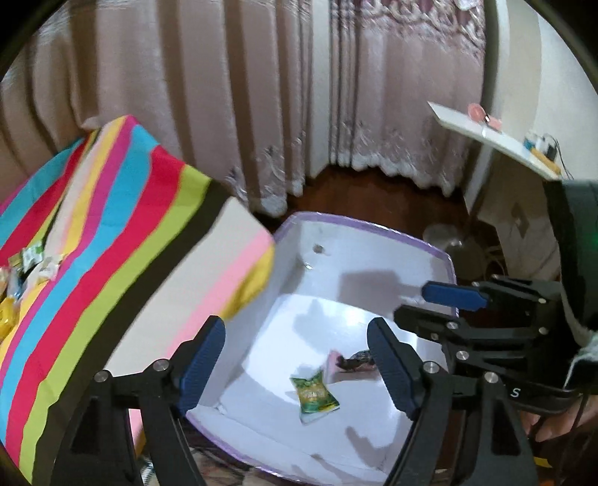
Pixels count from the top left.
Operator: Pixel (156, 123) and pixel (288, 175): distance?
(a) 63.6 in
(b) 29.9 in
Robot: b
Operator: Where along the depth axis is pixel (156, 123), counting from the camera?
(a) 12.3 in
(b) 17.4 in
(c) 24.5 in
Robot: b
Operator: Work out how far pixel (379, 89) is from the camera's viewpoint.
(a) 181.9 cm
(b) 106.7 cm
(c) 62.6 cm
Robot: b
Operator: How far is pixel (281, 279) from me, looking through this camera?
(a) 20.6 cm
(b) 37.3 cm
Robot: b
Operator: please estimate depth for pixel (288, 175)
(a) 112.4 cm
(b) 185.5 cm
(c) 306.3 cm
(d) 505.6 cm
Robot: a
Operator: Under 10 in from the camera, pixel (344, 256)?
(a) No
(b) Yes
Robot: a
